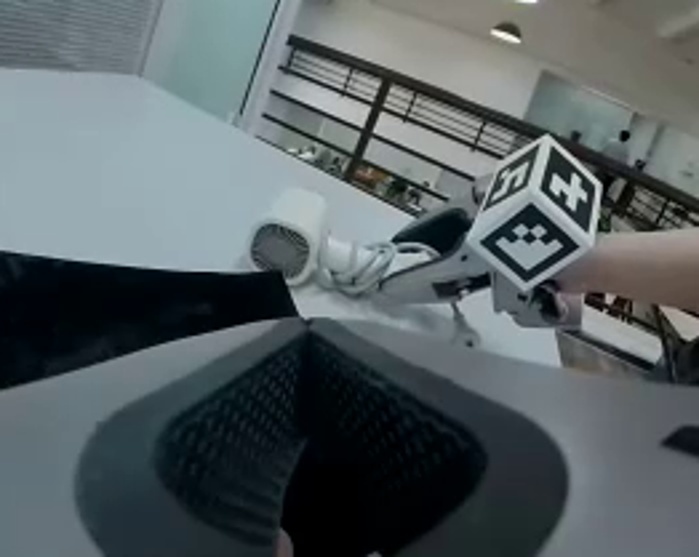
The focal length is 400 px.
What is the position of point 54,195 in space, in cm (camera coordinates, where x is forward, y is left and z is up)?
(34.6, 29.7, 6.3)

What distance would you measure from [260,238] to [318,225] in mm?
59

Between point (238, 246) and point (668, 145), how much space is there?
20.140 ft

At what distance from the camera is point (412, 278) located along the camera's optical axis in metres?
0.37

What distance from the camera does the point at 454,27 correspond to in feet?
13.67

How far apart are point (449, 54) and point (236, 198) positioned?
4.81m

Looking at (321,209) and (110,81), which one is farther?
(110,81)

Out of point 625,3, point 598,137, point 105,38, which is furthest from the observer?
point 598,137

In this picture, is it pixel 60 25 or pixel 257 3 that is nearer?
pixel 60 25

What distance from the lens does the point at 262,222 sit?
0.38 m

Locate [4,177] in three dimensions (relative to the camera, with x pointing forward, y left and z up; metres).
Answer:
(0.324, 0.353, 0.076)

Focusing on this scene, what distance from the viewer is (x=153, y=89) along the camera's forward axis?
78.5 centimetres

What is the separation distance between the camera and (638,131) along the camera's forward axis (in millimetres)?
4491

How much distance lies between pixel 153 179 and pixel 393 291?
1.052 feet

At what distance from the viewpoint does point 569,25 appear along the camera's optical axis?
398.9 centimetres

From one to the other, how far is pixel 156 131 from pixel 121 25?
992 millimetres

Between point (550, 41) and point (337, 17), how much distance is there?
2.76 m

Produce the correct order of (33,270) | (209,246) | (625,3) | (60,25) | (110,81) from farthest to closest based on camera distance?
1. (625,3)
2. (60,25)
3. (110,81)
4. (209,246)
5. (33,270)

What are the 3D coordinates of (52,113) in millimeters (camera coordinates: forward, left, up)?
(473, 447, 214)

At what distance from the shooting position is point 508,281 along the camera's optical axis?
318 mm

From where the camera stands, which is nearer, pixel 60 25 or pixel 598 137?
pixel 60 25

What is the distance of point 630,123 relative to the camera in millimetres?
4558

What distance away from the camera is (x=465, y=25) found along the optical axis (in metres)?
4.11
